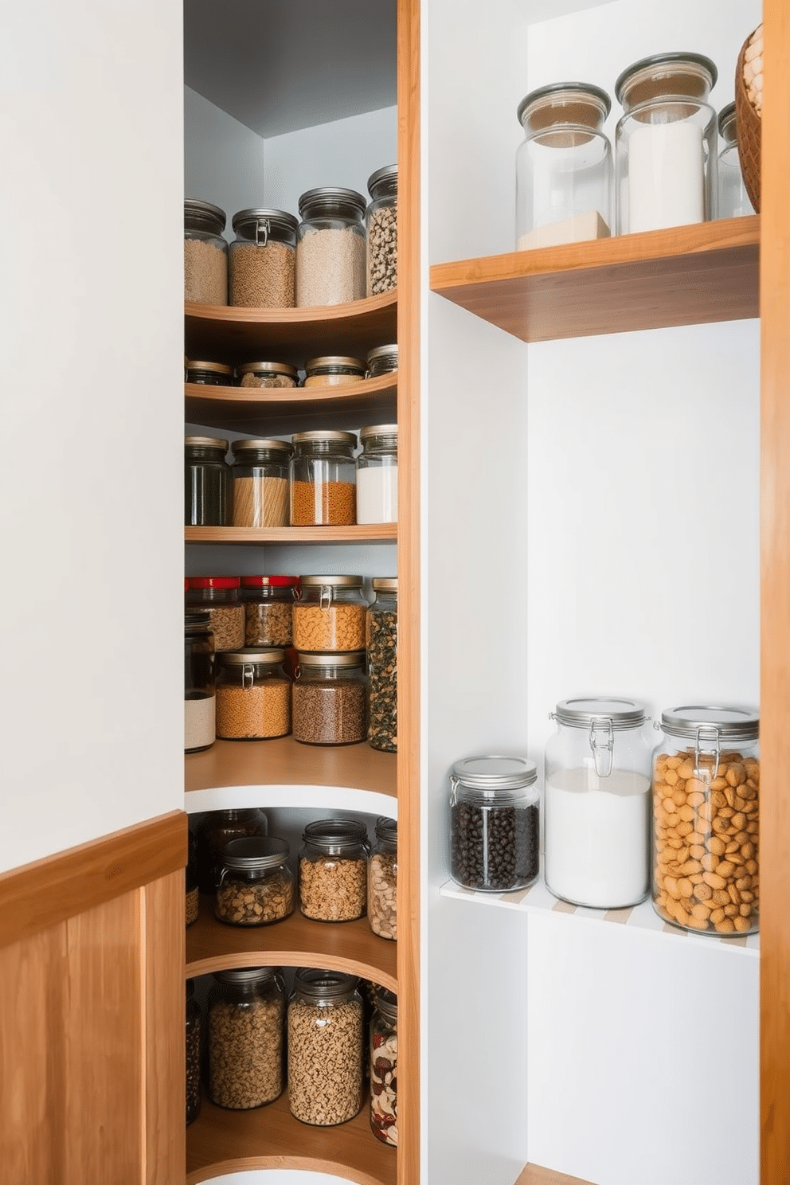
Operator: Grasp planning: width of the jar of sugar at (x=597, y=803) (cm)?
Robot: 10.6 cm
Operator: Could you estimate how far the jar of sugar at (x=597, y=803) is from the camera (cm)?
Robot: 131.7 cm
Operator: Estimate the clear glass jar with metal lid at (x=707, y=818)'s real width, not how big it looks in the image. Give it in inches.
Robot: 3.9 in
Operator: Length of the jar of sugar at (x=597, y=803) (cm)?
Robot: 21.5 cm
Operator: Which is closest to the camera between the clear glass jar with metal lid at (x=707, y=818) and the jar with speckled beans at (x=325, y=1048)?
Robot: the clear glass jar with metal lid
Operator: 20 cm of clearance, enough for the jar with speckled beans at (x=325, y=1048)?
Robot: yep
